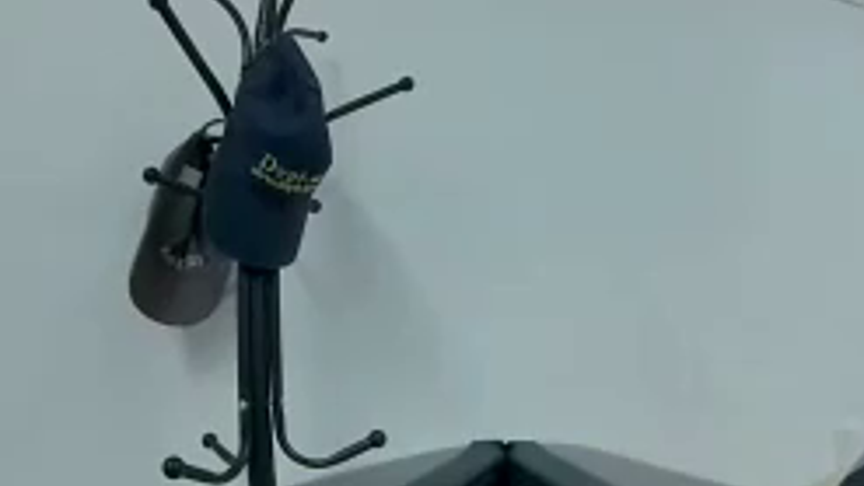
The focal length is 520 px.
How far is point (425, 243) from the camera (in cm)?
83.8
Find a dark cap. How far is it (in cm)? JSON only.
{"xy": [274, 152], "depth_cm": 52.0}
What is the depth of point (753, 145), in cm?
117.1
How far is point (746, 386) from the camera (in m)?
0.941
